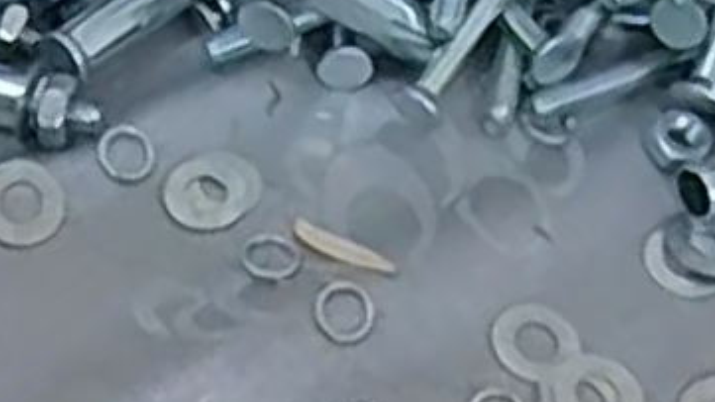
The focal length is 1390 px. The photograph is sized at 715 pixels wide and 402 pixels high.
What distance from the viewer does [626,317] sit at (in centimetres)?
27.4

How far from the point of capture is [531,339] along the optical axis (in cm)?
26.8

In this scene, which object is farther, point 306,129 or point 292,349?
point 306,129

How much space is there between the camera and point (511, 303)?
0.887 ft

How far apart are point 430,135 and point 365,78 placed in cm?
1.8

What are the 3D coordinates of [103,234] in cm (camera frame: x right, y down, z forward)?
(-4.9, 0.7, 26.6)

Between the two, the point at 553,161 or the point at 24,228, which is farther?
the point at 553,161

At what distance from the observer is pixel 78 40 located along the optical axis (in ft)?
0.91

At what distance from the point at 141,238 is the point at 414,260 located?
53mm

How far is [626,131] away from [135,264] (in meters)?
0.11

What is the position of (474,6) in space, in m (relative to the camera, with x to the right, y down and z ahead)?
(0.025, -0.041, 0.293)

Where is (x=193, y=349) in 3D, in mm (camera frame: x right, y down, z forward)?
(-30, 27, 253)

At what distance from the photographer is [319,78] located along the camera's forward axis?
0.29m

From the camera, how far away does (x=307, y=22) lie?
0.29m

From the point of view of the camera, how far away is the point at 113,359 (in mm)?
250

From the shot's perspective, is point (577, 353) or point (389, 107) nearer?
point (577, 353)

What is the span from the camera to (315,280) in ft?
0.87

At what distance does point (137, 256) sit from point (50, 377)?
0.03m

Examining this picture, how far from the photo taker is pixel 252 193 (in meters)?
0.28

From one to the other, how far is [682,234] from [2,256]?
0.14m
